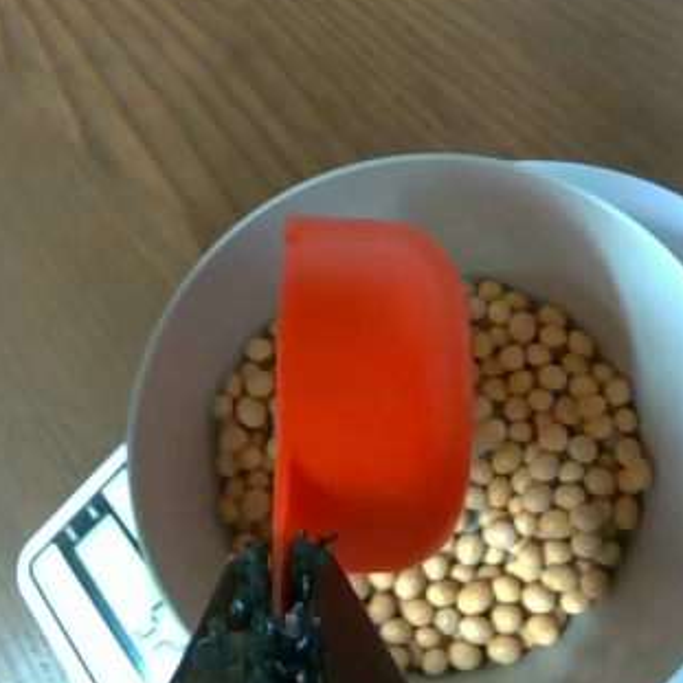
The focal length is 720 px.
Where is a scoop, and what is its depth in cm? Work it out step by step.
Position in the image: (372, 317)
Edges: (370, 570), (378, 221)
Apparent size = √((378 − 370)² + (570 − 221)²) = 349 px
Actual size ≈ 5.6 cm
Distance from the camera = focal length × actual size / apparent size = 720 × 5.6 / 349 = 11.6 cm
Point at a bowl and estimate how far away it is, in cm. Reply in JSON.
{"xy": [534, 233], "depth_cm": 16.3}
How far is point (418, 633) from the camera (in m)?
0.158
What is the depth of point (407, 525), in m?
0.106
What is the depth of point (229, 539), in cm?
16.5
